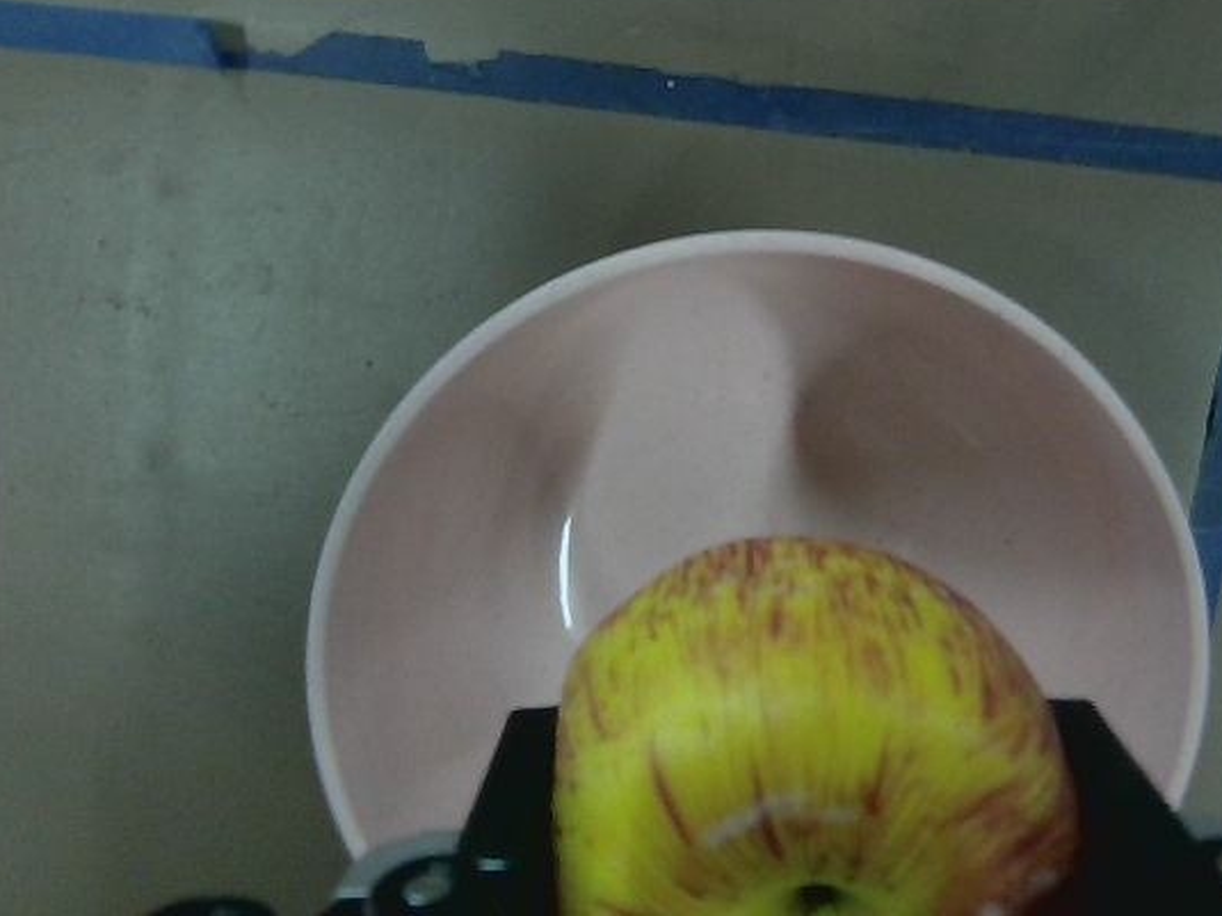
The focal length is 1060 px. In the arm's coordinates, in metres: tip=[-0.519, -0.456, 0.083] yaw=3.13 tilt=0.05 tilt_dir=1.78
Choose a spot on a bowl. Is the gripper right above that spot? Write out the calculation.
Bowl: pixel (695, 391)
Spot straight below the gripper: (796, 750)
Error right in the picture ~ -0.015 m
Error up in the picture ~ 0.040 m
Picture right, in the arm's axes = (cos(yaw), sin(yaw)) = (cos(3.13), sin(3.13)) = (-1.000, 0.012)
Picture up, in the arm's axes = (-sin(yaw), cos(yaw)) = (-0.012, -1.000)
Move = error right * picture right + error up * picture up = -0.015 * (-1.000, 0.012) + 0.040 * (-0.012, -1.000) = (0.015, -0.040) m
Goal = tip + move = (-0.519, -0.456) + (0.015, -0.040) = (-0.504, -0.496) m
Distance to move = sqrt(0.015**2 + (-0.040)**2) = 0.043 m
Lined up (within 0.02 m)? 0.043 >= 0.02, so no
